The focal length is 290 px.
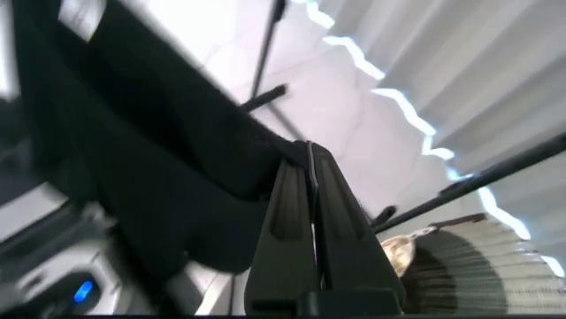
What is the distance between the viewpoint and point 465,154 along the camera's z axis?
1304mm

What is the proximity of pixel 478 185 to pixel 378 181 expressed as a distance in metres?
0.618

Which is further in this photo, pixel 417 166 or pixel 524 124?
pixel 417 166

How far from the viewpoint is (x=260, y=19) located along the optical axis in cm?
152.4

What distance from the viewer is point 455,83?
47.19 inches

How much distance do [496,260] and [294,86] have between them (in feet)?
3.363

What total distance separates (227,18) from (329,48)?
56.1 centimetres

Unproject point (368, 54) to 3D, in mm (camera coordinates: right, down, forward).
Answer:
(454, -544, 1477)

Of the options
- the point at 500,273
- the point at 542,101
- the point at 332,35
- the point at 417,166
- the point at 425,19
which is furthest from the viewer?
the point at 332,35

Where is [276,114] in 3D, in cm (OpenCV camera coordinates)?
(-2.0, -19.9, 127.7)

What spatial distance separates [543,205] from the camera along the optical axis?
1150 millimetres

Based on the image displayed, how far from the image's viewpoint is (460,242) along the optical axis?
854mm

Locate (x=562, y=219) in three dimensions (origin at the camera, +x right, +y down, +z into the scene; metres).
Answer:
(1.122, 0.238, 1.122)

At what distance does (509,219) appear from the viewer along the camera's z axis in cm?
128.9

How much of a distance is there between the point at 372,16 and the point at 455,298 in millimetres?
1231

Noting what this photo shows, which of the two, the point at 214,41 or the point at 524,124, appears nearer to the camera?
the point at 524,124

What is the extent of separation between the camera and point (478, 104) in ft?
3.797

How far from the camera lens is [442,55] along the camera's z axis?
3.919ft

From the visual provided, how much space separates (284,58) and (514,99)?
3.232 feet

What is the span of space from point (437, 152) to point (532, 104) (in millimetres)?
432

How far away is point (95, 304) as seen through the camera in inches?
17.08

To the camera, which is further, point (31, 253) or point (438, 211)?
point (438, 211)

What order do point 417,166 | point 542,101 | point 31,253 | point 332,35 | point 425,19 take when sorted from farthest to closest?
point 332,35 > point 417,166 > point 425,19 > point 542,101 > point 31,253
